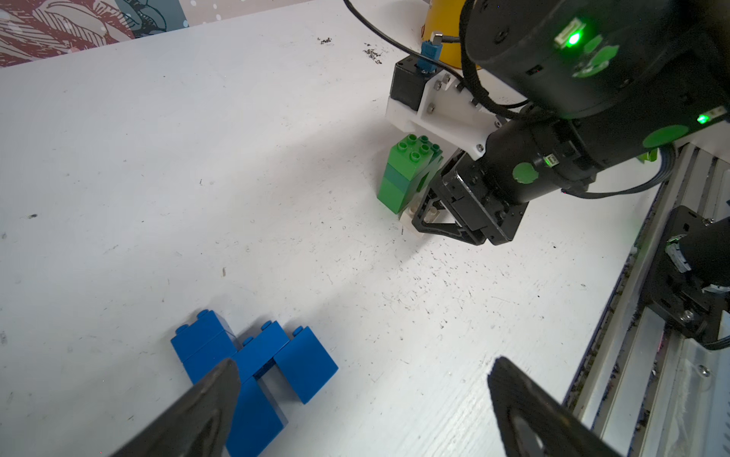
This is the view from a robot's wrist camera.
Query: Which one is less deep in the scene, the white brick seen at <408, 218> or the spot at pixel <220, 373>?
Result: The spot at pixel <220, 373>.
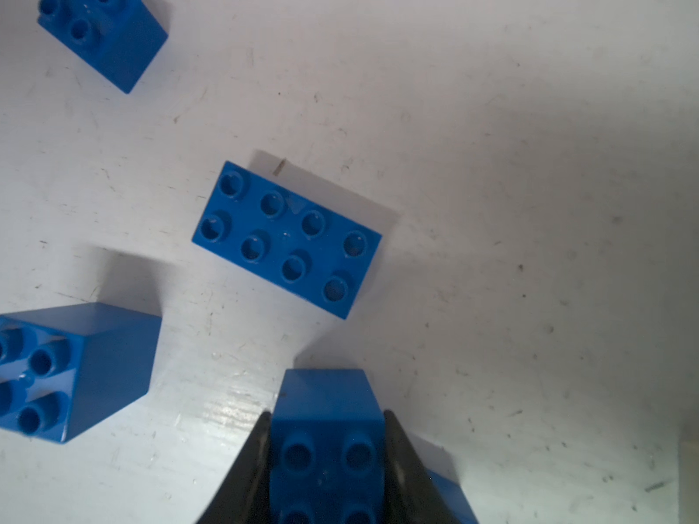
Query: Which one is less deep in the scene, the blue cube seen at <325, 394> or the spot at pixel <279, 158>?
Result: The blue cube seen at <325, 394>.
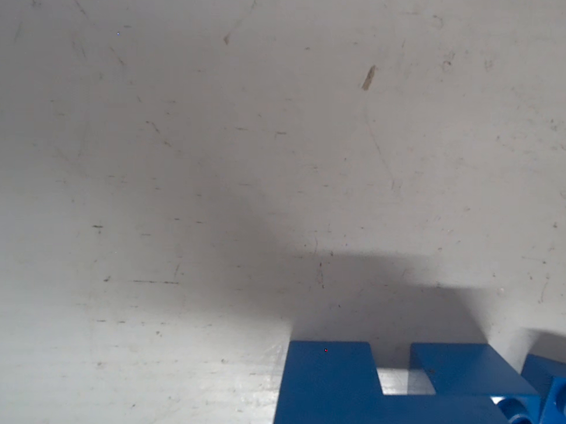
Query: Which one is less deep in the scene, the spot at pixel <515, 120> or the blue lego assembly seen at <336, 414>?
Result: The blue lego assembly seen at <336, 414>.
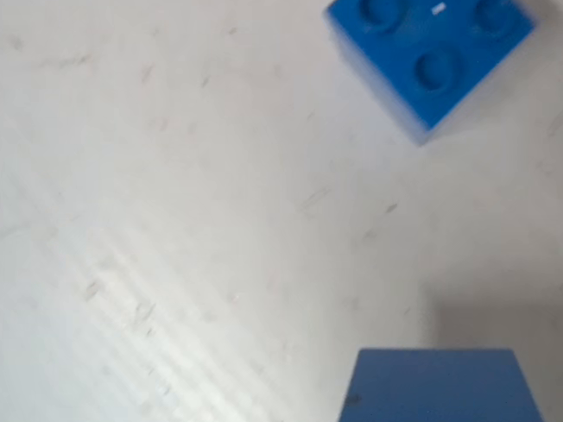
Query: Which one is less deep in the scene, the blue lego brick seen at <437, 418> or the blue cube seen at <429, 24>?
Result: The blue lego brick.
